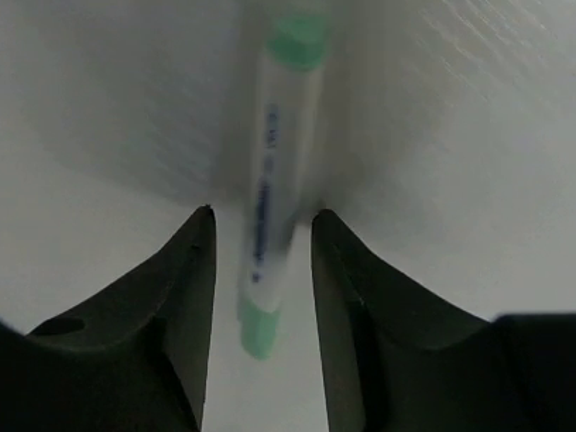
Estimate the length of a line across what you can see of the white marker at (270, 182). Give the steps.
Real size ~ 1.3 cm
Edges: (253, 180), (302, 186)
Size in pixels = sqrt((302 - 253)**2 + (186 - 180)**2) = 49 px
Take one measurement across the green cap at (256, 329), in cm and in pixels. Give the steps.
Real size ~ 1.2 cm
Edges: (241, 327), (276, 333)
Size in pixels = sqrt((276 - 241)**2 + (333 - 327)**2) = 36 px
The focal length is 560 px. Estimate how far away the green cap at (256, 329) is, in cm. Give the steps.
Distance = focal length * real size / size in pixels = 560 * 1.2 / 36 = 18.7 cm
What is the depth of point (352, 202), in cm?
15.0
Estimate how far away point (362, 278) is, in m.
0.09
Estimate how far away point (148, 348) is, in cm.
6.9
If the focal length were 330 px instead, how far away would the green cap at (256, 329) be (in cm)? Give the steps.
Distance = focal length * real size / size in pixels = 330 * 1.2 / 36 = 11.0 cm
